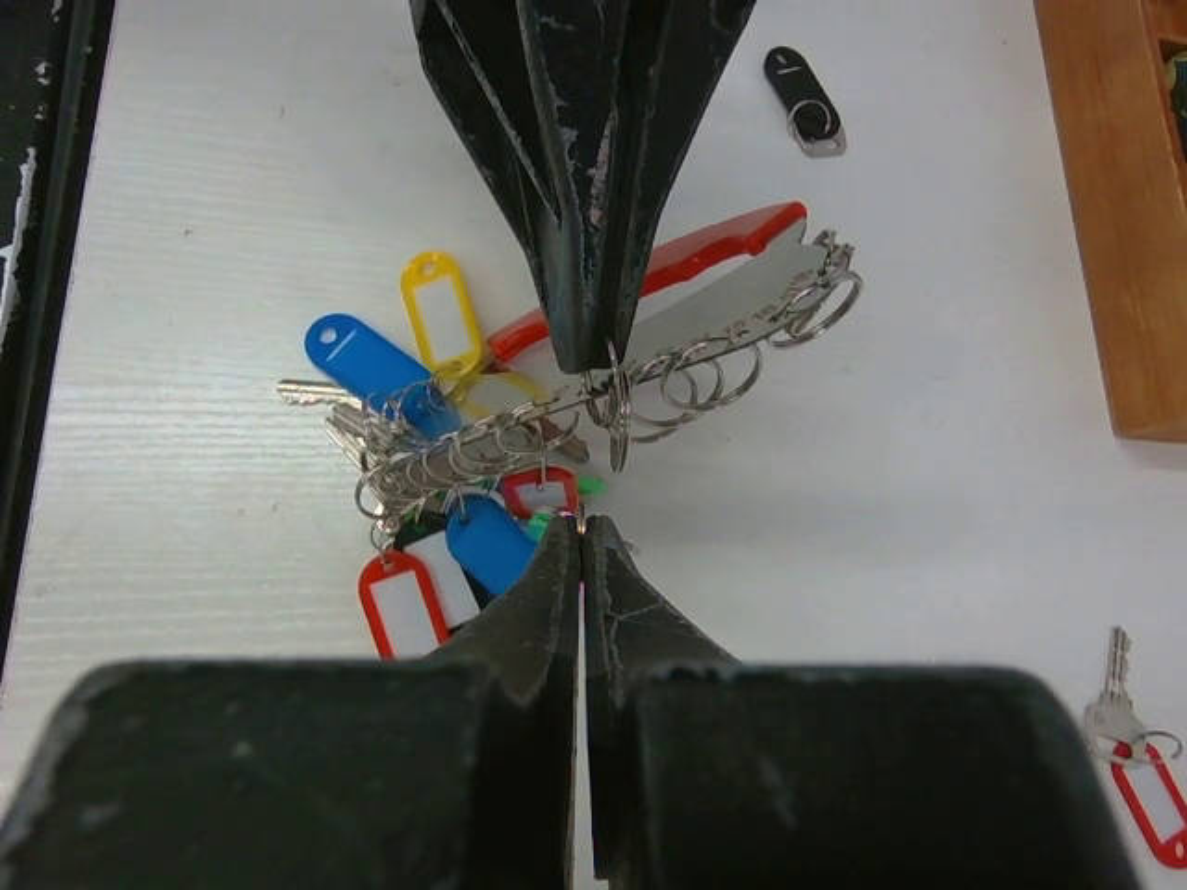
Q: I need the length of the small black fob at (x=802, y=97).
A: approximately 5.4 cm
Q: Which one's nearer, the small black fob at (x=802, y=97) or the red strap at (x=724, y=247)?
A: the red strap
Q: How long would a straight line from the small black fob at (x=802, y=97) to the red strap at (x=724, y=247) be?
A: approximately 17.1 cm
